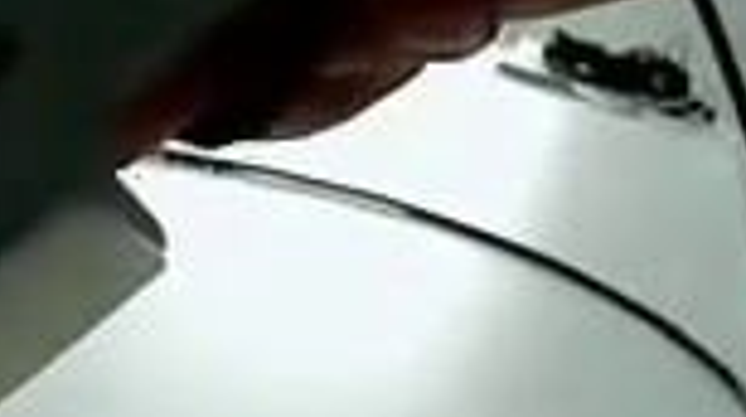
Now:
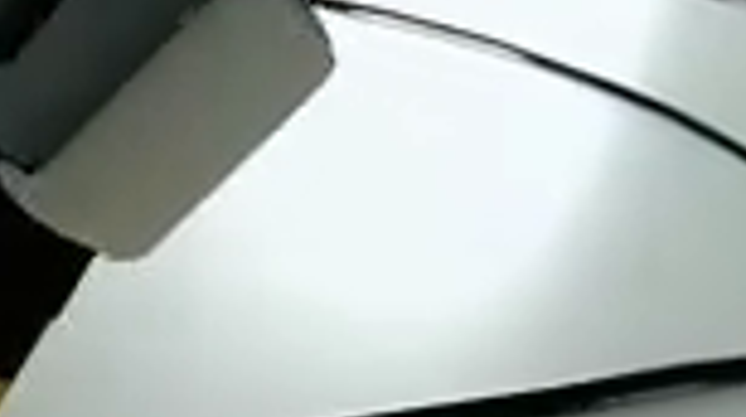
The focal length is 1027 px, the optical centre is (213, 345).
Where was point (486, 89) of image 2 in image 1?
[363, 240]
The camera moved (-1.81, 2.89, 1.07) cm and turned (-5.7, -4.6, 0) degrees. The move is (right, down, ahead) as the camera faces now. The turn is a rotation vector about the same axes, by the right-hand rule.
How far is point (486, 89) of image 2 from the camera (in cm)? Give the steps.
Match in image 1: (363, 240)
Lens distortion: too large to triangulate
Depth ≈ 46.3 cm
